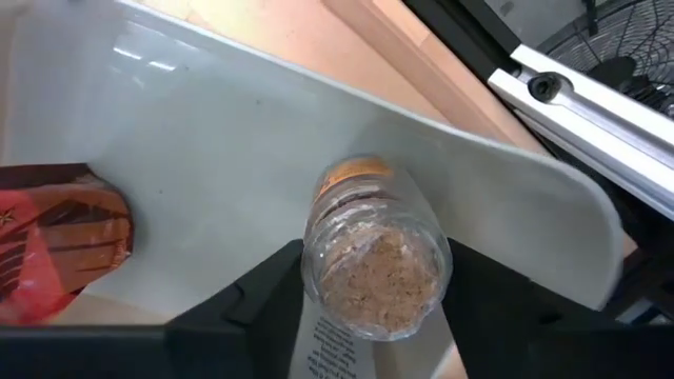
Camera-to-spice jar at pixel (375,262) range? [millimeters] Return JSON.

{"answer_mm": 82}

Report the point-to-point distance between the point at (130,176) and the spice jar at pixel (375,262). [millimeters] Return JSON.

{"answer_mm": 117}

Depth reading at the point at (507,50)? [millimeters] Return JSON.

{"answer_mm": 133}

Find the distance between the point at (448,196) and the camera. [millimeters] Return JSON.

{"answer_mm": 149}

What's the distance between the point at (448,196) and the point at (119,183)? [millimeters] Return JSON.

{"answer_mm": 141}

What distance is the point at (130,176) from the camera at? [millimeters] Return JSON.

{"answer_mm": 143}

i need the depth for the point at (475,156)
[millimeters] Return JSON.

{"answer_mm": 143}

